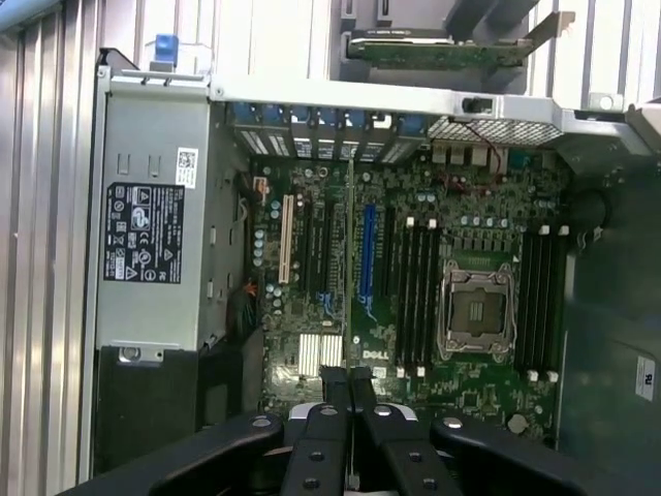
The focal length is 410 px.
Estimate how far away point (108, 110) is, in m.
0.258
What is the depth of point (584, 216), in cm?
39.2
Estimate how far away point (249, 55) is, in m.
0.423
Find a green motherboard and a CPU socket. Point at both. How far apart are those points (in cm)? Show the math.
Green motherboard: at (430, 288), depth ~ 41.2 cm
CPU socket: at (476, 315), depth ~ 41.4 cm
Difference across the image ~ 5.6 cm
Depth difference = 41.4 - 41.2 = 0.2 cm
Total distance = sqrt(difference across the image**2 + depth difference**2) = sqrt(5.6**2 + 0.2**2) = 5.6 cm
